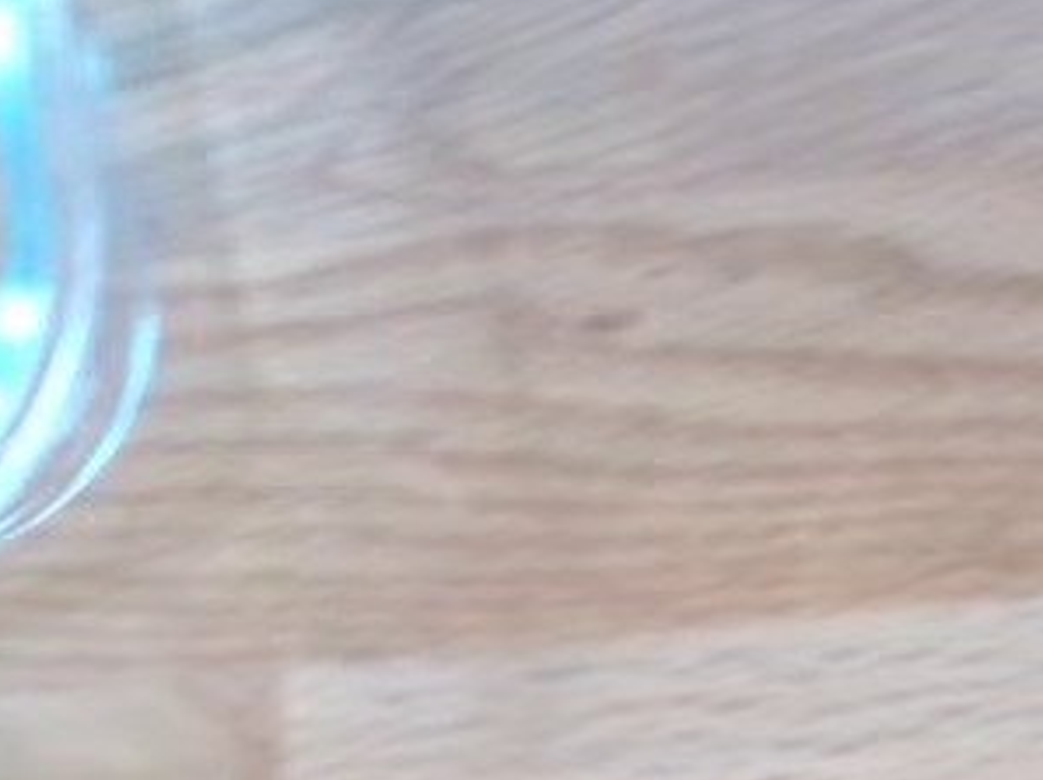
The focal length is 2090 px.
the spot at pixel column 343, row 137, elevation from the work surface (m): 0.000
